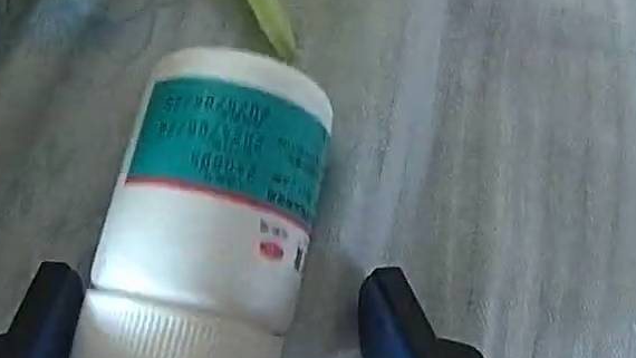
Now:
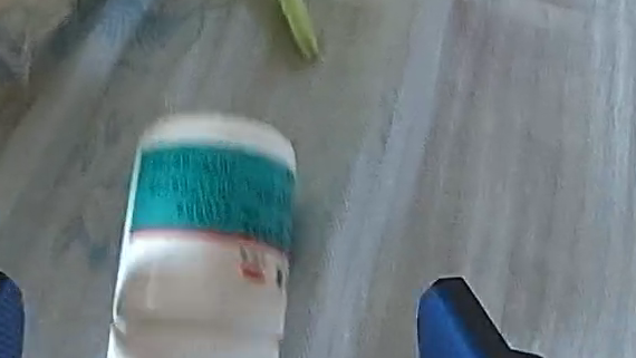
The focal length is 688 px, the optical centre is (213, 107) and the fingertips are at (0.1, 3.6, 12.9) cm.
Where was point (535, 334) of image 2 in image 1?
out of view
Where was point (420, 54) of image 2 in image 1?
[417, 47]
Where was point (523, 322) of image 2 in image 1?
[557, 356]
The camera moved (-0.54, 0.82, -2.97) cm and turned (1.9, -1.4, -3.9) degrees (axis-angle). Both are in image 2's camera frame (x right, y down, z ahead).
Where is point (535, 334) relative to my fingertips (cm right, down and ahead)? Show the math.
Same point in image 1: out of view, so can't triangulate
Depth ≈ 14.2 cm
Right of the camera ≈ 7.5 cm
Down from the camera ≈ 5.3 cm
From the fingertips = (right, down, depth) - fingertips = (7.5, 5.3, 14.2) - (0.1, 3.6, 12.9) = (7.4, 1.7, 1.3) cm
Would the fingertips close on that exact spot? no
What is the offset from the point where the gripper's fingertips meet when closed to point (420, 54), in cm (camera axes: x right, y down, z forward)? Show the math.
Same point in image 1: (417, 47)
Lens distortion: small
Without the rotation = (417, 47) rotated by (-1.9, 1.4, 3.9) degrees = (438, 84)
Disparity in y = 84 - 54 = 30 px
Pixels from centre = 84 - 107 = -23 px
Depth = (focal length × move down - pixels from centre × move ahead) / disparity = (688 × 0.82 - (-23) × (-2.97)) / 30 = (564.16 - 68.31) / 30 = 495.85 / 30 = 16.5 cm
Right of the camera = (x - centre x) × depth / focal length = (420 - 213) × 16.5 / 688 = 5.0 cm
Down from the camera = (y - centre y) × depth / focal length = (54 - 107) × 16.5 / 688 = -1.3 cm
From the fingertips = (right, down, depth) - fingertips = (5.0, -1.3, 16.5) - (0.1, 3.6, 12.9) = (4.9, -4.9, 3.6) cm
Would the fingertips close on that exact spot? no
